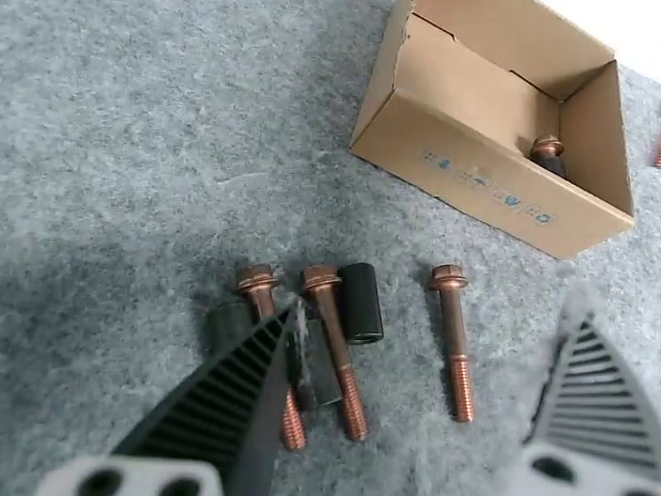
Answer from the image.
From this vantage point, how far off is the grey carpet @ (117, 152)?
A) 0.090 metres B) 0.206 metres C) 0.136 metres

B)

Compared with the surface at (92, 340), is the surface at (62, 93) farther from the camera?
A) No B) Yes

B)

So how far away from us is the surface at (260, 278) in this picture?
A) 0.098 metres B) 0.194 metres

B)

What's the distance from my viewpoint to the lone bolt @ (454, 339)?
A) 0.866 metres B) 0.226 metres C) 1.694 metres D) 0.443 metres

B)

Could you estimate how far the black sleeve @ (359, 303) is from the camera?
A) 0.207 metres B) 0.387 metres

A)

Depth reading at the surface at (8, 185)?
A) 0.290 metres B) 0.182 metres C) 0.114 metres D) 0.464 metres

B)

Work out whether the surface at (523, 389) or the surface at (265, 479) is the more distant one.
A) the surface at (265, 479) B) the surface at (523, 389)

B)

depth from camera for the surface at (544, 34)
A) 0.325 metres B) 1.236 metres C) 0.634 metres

A)

